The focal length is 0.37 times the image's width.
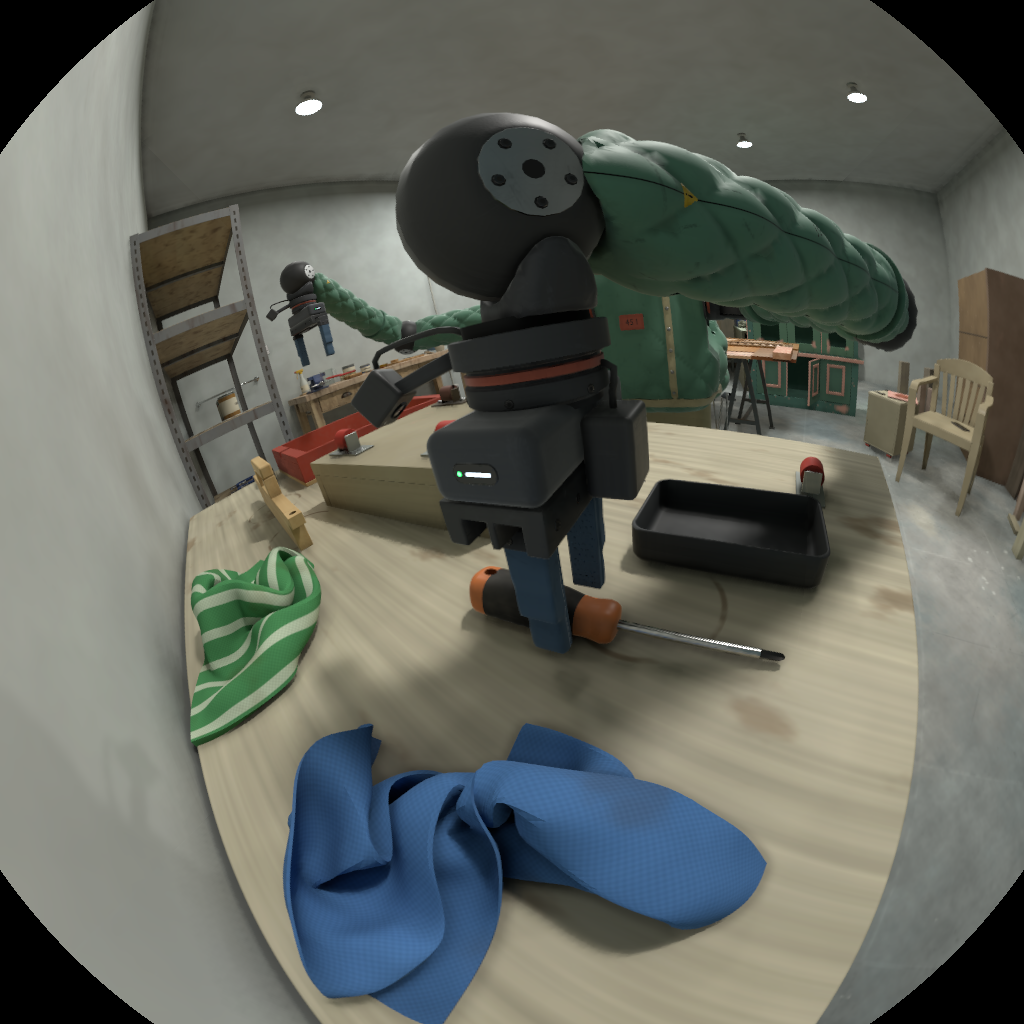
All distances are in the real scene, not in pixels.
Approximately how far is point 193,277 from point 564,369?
2304 millimetres

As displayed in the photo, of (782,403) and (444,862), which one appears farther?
(782,403)

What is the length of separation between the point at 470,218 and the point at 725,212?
0.111 m

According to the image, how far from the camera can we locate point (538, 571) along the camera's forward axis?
0.165m

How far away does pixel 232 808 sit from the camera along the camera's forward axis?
127 millimetres

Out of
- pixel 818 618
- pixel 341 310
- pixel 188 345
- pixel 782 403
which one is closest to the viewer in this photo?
pixel 818 618

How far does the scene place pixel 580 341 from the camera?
124 mm

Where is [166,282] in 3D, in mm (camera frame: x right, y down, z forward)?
(-1678, -1115, 1023)

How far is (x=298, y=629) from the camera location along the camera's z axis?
0.239 m

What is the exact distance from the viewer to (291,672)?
0.220m

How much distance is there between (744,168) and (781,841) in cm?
622.1

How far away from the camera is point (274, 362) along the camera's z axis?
269.8 cm

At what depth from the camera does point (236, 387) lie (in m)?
1.905

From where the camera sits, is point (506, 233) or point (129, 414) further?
point (129, 414)

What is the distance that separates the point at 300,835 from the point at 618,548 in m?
0.281

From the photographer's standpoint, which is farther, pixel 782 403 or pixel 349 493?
pixel 782 403

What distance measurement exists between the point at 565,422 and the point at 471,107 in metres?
3.652

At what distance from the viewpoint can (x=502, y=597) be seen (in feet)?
0.755

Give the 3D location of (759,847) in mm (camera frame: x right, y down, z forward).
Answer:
(101, 137, 85)

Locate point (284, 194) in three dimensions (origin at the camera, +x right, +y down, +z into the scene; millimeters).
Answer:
(-2138, -2984, 2170)

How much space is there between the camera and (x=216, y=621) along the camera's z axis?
0.230 m

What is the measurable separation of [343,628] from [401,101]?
11.202ft

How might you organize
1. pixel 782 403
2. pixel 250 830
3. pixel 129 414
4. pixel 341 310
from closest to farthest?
pixel 250 830
pixel 129 414
pixel 341 310
pixel 782 403
